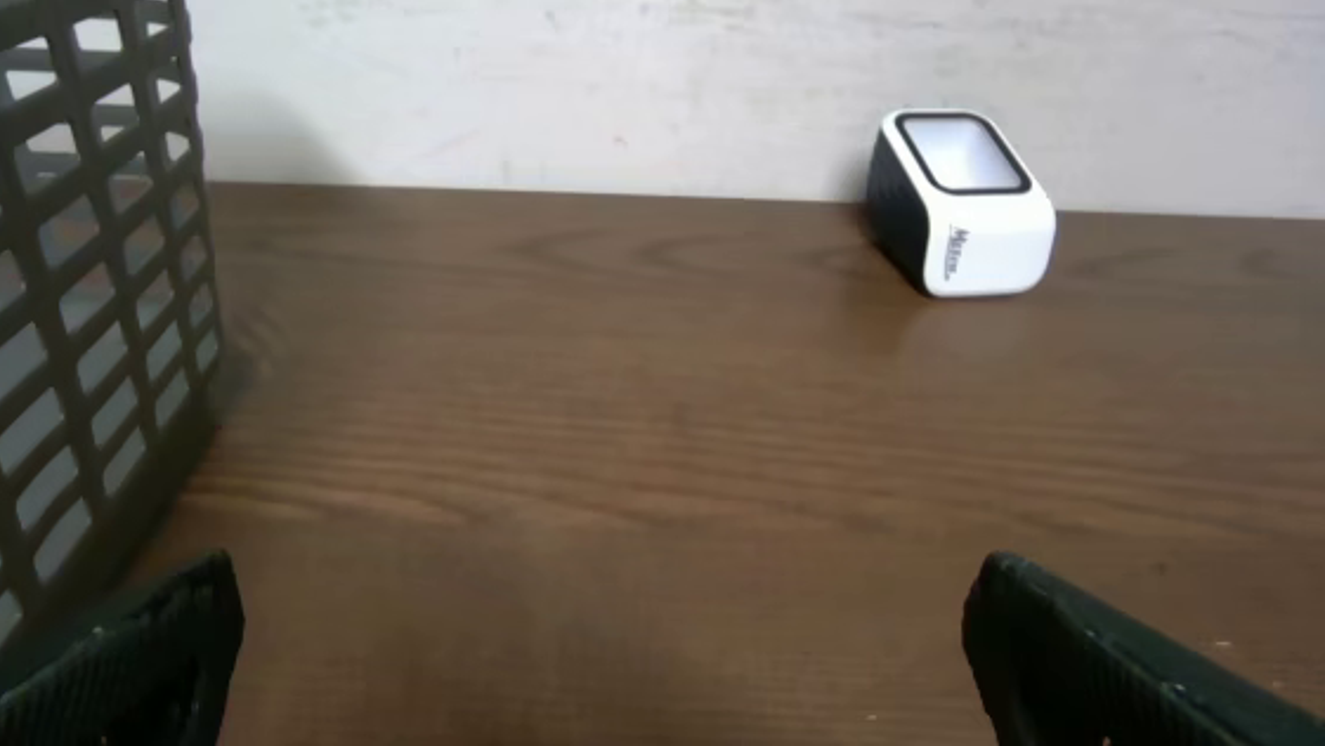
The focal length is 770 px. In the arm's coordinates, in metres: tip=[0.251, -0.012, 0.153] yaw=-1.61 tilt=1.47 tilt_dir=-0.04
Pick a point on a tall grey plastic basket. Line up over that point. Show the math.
Tall grey plastic basket: pixel (1, 300)
Spot straight below the gripper: below the image
Gap right in the image: about -0.150 m
Gap up in the image: about 0.102 m
Image right, in the arm's axes = (cos(yaw), sin(yaw)) = (cos(-1.61), sin(-1.61)) = (-0.039, -0.999)
Image up, in the arm's axes = (-sin(yaw), cos(yaw)) = (0.999, -0.039)
Move = gap right * image right + gap up * image up = -0.150 * (-0.039, -0.999) + 0.102 * (0.999, -0.039) = (0.108, 0.146) m
Goal = tip + move = (0.251, -0.012) + (0.108, 0.146) = (0.359, 0.134) m
Length of the move = sqrt(0.108^2 + 0.146^2) = 0.182 m
Lined up before moving (within 0.02 m)? 0.182 >= 0.02, so no
